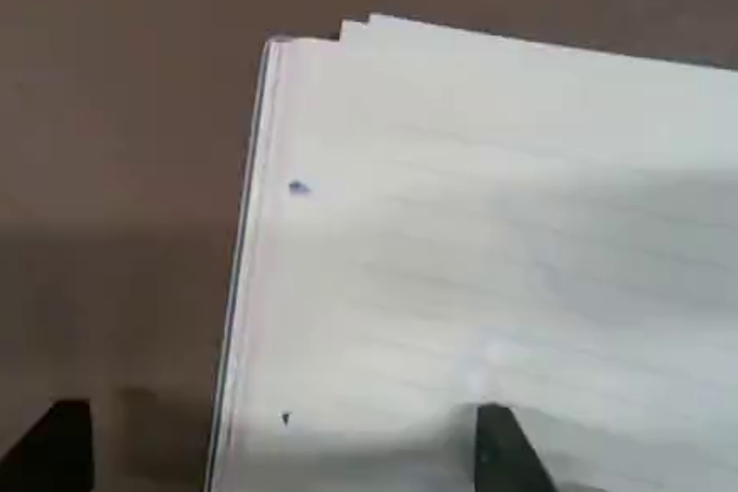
lateral gap to the notebook at (541, 278) = Right: 0.056 m
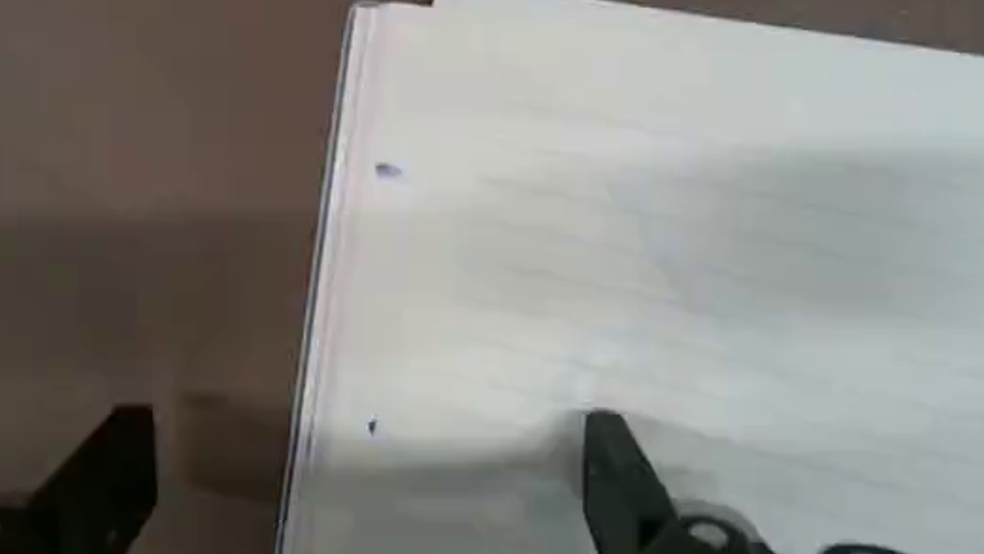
lateral gap to the lined page at (656, 270) = Right: 0.056 m
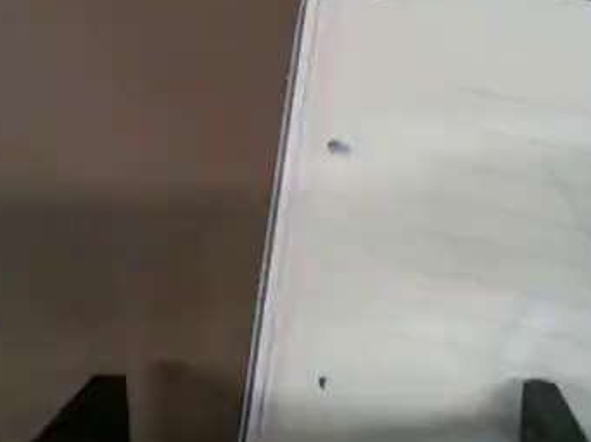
lateral gap to the page at (588, 230) = Right: 0.056 m
